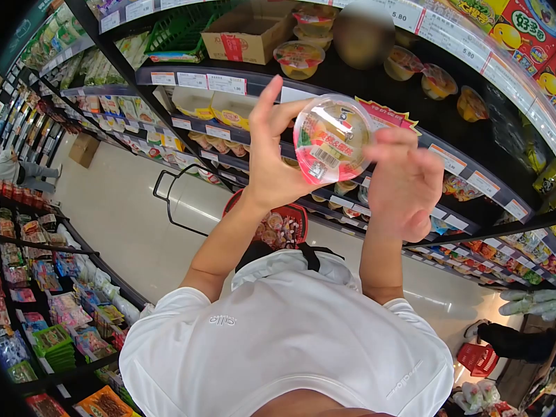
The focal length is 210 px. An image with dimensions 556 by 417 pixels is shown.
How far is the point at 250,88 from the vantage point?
0.373 m

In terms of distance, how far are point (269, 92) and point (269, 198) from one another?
0.393 feet

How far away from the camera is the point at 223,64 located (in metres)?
0.387

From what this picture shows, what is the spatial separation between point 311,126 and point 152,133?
113.2 centimetres

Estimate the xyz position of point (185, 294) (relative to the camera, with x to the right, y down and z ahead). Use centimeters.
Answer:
(-14.6, 13.4, 29.4)

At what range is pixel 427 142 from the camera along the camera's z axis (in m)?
0.306

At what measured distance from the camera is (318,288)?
344 millimetres

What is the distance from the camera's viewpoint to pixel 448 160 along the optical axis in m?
0.306

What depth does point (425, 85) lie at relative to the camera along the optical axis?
1.001ft

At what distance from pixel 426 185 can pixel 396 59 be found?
0.307m

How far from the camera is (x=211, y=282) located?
34.2cm

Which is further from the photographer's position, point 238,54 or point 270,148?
point 238,54

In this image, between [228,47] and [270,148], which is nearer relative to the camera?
[270,148]

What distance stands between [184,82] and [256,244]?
0.751 metres

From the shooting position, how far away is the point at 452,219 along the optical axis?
51.5 centimetres

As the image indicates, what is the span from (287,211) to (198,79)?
1.029 meters

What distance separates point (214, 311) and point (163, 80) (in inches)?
20.34

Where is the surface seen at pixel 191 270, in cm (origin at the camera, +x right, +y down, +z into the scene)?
(-16.3, 11.6, 36.8)

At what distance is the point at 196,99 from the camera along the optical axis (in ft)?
2.074

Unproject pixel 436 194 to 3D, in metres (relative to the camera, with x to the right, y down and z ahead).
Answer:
(0.150, -0.013, 0.163)
